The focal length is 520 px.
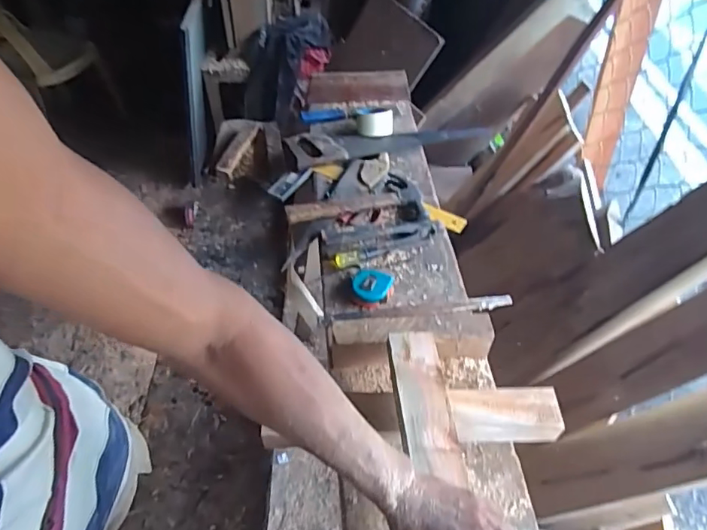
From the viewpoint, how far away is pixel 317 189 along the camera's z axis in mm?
1128

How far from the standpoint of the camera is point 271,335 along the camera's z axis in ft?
1.436

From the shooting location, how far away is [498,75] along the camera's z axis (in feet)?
5.571

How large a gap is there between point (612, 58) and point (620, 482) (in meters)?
1.193

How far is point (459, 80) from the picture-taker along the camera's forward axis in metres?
1.771

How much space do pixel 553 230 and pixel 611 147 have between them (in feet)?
1.276

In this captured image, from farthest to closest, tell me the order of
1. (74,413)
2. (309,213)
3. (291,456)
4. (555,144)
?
1. (555,144)
2. (291,456)
3. (309,213)
4. (74,413)

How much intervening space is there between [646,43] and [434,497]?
4.891 ft

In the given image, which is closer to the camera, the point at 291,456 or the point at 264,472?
the point at 264,472

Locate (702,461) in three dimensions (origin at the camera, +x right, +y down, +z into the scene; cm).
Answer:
(63.9, 36.2, 91.0)

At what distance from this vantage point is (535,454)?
49.36 inches

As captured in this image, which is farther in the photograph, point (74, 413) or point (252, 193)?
point (252, 193)

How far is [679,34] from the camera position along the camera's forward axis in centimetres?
132.4

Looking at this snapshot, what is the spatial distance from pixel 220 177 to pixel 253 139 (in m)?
0.140

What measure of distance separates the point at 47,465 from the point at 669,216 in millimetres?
1208

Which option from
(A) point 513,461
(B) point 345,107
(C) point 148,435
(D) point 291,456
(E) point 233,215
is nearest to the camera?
(A) point 513,461

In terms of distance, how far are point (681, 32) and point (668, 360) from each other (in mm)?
858

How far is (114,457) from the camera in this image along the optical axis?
62.1cm

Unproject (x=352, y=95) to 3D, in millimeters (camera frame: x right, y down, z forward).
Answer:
(-2, -422, 1316)

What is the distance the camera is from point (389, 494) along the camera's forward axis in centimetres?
51.8

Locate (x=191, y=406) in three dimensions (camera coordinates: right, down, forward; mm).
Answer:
(-265, 233, 841)

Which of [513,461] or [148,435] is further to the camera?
[148,435]

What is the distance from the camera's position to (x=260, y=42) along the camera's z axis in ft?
6.088
